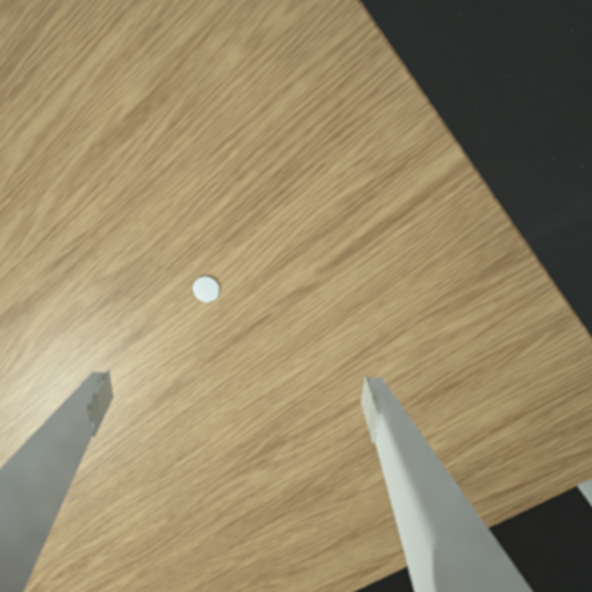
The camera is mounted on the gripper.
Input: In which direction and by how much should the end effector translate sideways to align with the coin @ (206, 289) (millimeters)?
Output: Left by 36 millimeters.
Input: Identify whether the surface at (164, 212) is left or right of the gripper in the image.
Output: Left.
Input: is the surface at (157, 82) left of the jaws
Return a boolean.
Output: True
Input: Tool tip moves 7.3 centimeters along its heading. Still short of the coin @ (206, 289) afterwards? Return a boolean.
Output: True
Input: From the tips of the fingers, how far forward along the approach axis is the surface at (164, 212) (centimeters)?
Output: Around 18.4 centimeters.
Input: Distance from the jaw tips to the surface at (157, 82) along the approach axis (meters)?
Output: Around 0.193 meters.
